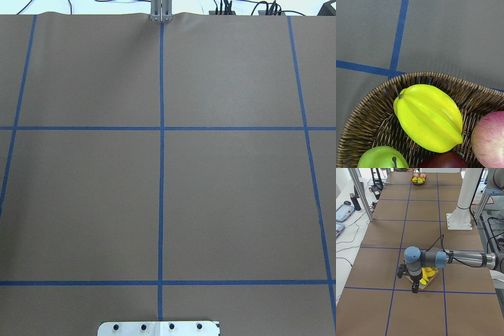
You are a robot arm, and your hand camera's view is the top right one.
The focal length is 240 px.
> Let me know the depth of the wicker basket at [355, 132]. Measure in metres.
0.31
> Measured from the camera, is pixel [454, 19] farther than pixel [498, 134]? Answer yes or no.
Yes.
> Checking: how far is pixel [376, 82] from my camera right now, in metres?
0.35
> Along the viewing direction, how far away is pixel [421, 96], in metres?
0.30
